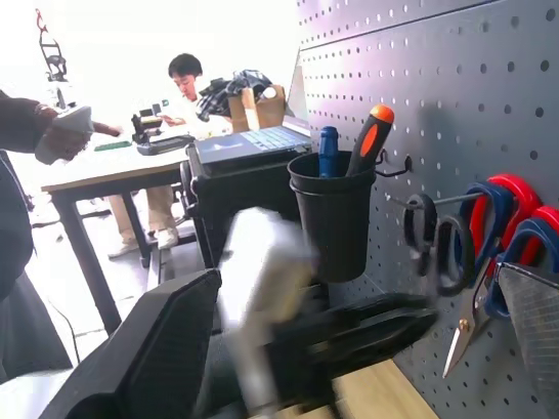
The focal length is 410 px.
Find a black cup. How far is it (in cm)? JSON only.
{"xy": [333, 204], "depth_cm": 37.0}
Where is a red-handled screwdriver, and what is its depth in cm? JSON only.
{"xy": [376, 128], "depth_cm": 36.1}
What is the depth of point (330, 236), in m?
0.389
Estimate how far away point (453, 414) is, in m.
0.398
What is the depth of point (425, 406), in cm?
44.7
